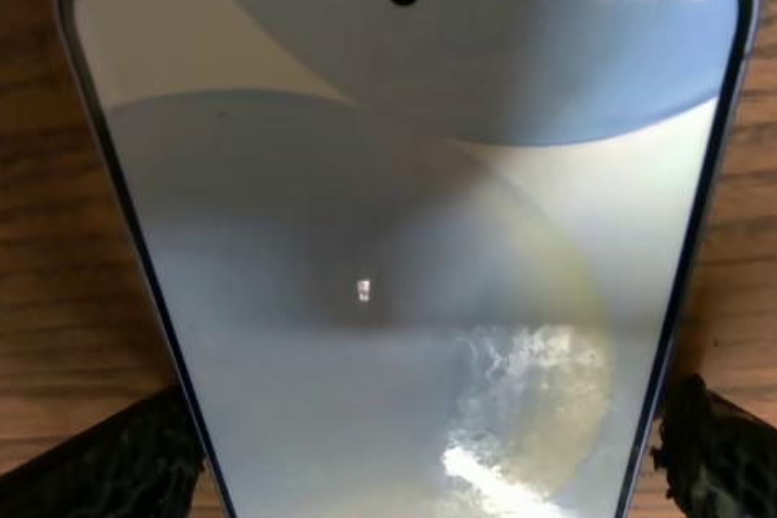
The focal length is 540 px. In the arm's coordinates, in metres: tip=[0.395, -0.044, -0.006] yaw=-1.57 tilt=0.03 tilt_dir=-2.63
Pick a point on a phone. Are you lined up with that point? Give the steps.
Phone: at (413, 114)
Where the gripper would land: (439, 412)
Offset right in the image ≈ -0.004 m
Offset up in the image ≈ 0.056 m
Image right, in the arm's axes = (cos(yaw), sin(yaw)) = (cos(-1.57), sin(-1.57)) = (0.001, -1.000)
Image up, in the arm's axes = (-sin(yaw), cos(yaw)) = (1.000, 0.001)
Move = offset right × image right + offset up × image up = -0.004 × (0.001, -1.000) + 0.056 × (1.000, 0.001) = (0.056, 0.004) m
Goal = tip + move = (0.395, -0.044) + (0.056, 0.004) = (0.451, -0.040) m
Length of the move = √(0.056² + 0.004²) = 0.056 m
Lined up (within 0.02 m)? 0.056 ≥ 0.02, so no
